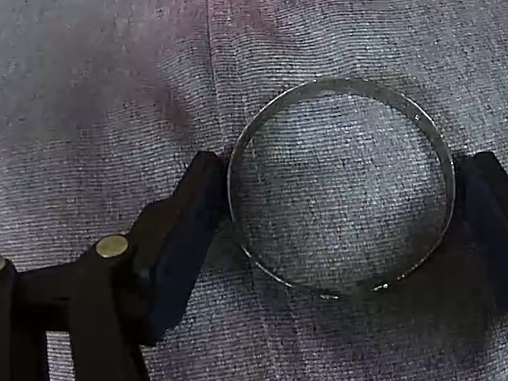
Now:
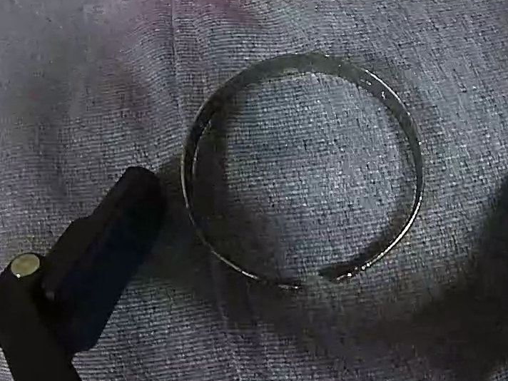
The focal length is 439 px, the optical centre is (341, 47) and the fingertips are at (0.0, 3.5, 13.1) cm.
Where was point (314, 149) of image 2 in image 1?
[352, 168]
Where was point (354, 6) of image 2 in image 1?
[388, 30]
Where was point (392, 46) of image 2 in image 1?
[424, 70]
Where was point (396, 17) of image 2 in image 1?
[427, 41]
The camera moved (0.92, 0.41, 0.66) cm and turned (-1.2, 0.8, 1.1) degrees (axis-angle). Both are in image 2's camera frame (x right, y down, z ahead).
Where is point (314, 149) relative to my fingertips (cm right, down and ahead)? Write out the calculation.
Same point in image 1: (352, 168)
Lens distortion: small
Corrected for the turn = (352, 168) rotated by (1.2, -0.8, -1.1) degrees = (348, 158)
Parallax in x = 348 - 314 = 34 px
Pixels from centre = 348 - 341 = 7 px
Depth = (focal length · move right - pixels from centre · move ahead) / parallax = (439 · 0.92 - 7 · 0.66) / 34 = (403.88 - 4.62) / 34 = 399.26 / 34 = 11.7 cm
Right of the camera = (x - centre x) · depth / focal length = (314 - 341) · 11.7 / 439 = -0.7 cm
Down from the camera = (y - centre y) · depth / focal length = (149 - 47) · 11.7 / 439 = 2.7 cm
From the fingertips = (right, down, depth) - fingertips = (-0.7, 2.7, 11.7) - (0.0, 3.5, 13.1) = (-0.7, -0.8, -1.4) cm
Between the fingers? maybe
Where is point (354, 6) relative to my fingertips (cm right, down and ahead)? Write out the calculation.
Same point in image 1: (388, 30)
Lens distortion: small
Corrected for the turn = (388, 30) rotated by (1.2, -0.8, -1.1) degrees = (381, 20)
Parallax in x = 381 - 354 = 27 px
Pixels from centre = 381 - 341 = 40 px
Depth = (focal length · move right - pixels from centre · move ahead) / parallax = (439 · 0.92 - 40 · 0.66) / 27 = (403.88 - 26.4) / 27 = 377.48 / 27 = 14.0 cm
Right of the camera = (x - centre x) · depth / focal length = (354 - 341) · 14.0 / 439 = 0.4 cm
Down from the camera = (y - centre y) · depth / focal length = (6 - 47) · 14.0 / 439 = -1.3 cm
From the fingertips = (right, down, depth) - fingertips = (0.4, -1.3, 14.0) - (0.0, 3.5, 13.1) = (0.4, -4.8, 0.9) cm
Between the fingers? no
